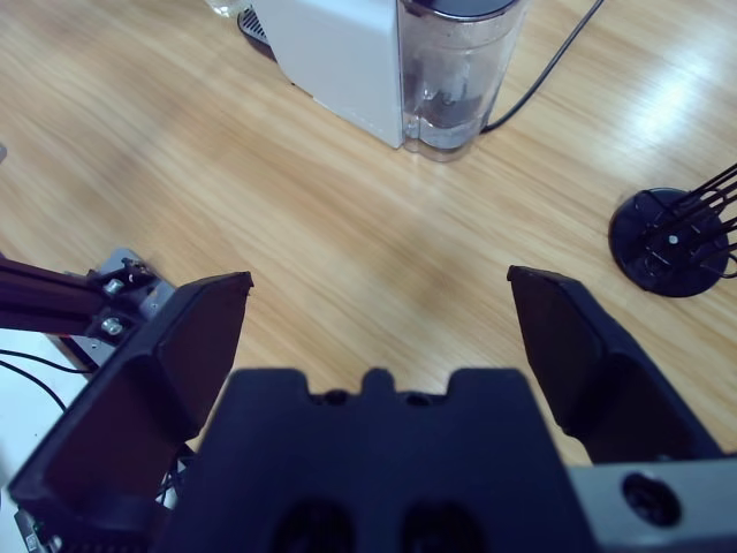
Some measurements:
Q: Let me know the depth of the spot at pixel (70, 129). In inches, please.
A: approx. 17.1 in
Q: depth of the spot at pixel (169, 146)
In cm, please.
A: approx. 41.4 cm
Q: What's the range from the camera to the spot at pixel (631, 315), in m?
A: approx. 0.327 m
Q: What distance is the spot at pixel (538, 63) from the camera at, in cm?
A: approx. 38.8 cm
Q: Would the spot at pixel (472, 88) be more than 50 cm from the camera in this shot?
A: no
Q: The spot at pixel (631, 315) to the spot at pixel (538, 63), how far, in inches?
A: approx. 11.6 in
